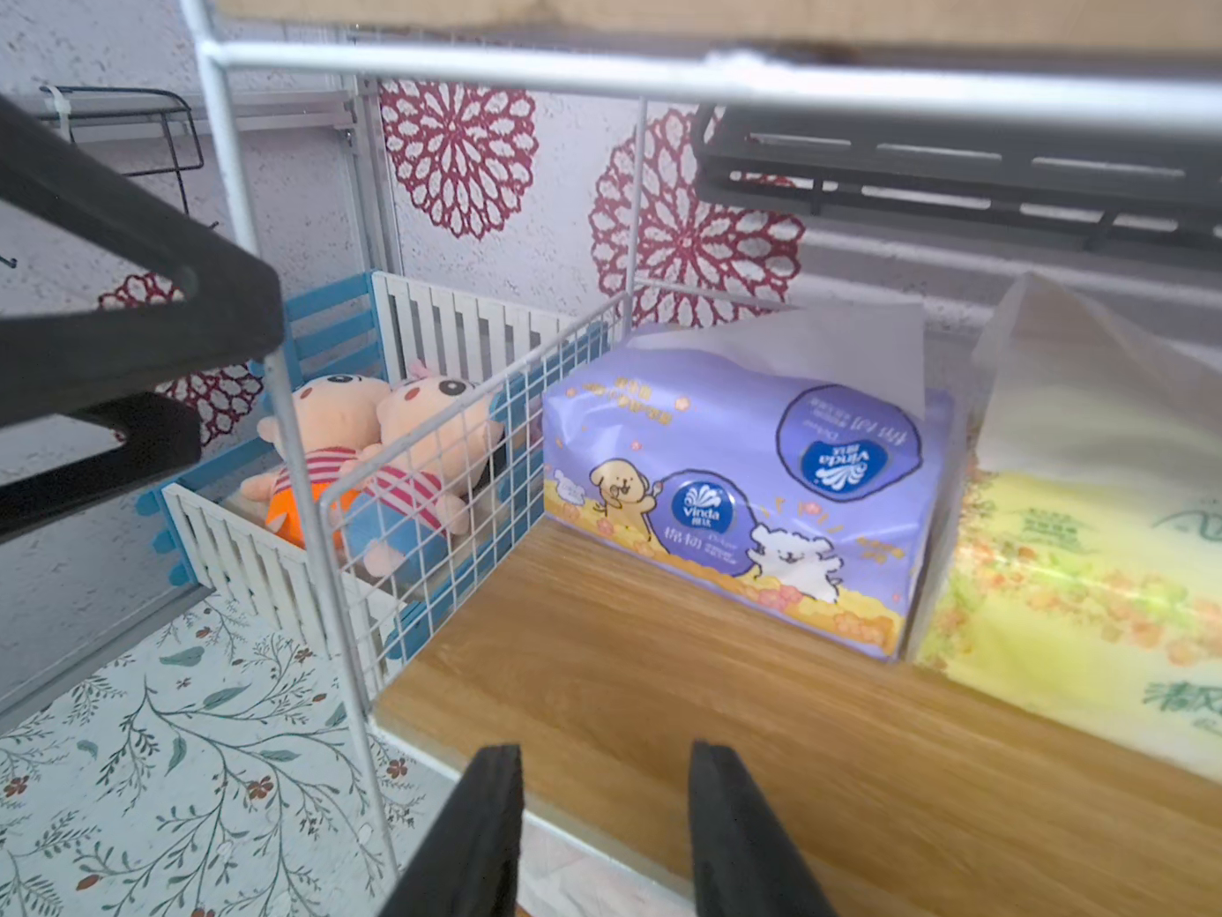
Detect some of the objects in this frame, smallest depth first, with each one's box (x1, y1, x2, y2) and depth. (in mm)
- purple tissue pack: [543, 347, 953, 658], 183 mm
- plush toy: [240, 375, 390, 547], 533 mm
- white plastic basket: [161, 272, 567, 703], 671 mm

